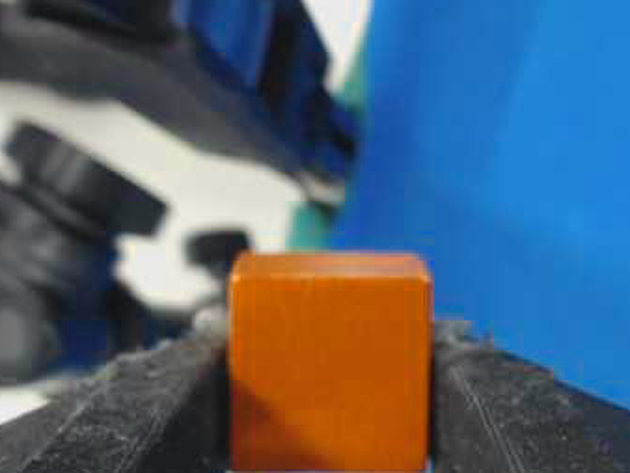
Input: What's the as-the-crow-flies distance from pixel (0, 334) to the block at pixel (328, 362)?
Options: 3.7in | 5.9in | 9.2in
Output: 5.9in
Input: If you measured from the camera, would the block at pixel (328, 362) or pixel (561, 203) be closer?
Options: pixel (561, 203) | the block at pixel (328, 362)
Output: the block at pixel (328, 362)
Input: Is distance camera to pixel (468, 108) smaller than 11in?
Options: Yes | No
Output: No
